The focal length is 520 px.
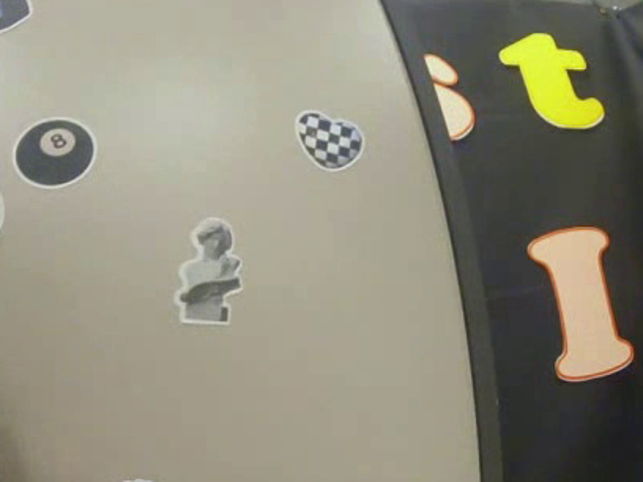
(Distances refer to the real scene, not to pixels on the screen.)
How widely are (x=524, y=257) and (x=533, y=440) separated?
0.374 metres

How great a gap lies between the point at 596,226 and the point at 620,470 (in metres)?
0.539

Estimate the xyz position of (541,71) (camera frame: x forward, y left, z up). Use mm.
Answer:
(992, -477, 450)

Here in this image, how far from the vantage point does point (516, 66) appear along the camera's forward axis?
3.259ft

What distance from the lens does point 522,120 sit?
0.953 m

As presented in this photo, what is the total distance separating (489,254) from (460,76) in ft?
1.410

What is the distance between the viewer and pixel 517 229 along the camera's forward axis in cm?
88.5

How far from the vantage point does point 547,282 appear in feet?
2.821

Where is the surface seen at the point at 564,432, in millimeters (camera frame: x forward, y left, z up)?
(788, -459, -368)

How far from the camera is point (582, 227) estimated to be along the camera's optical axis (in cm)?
89.0

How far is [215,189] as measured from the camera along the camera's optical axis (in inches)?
11.03

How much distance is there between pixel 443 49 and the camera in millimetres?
995

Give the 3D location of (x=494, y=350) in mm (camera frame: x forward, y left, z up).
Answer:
(822, -303, -202)

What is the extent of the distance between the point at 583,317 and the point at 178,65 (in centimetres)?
84.0

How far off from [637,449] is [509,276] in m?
0.471

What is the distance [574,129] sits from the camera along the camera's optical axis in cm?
94.9

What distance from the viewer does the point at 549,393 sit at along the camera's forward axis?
2.648 ft

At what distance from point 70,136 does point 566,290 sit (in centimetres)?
86.1
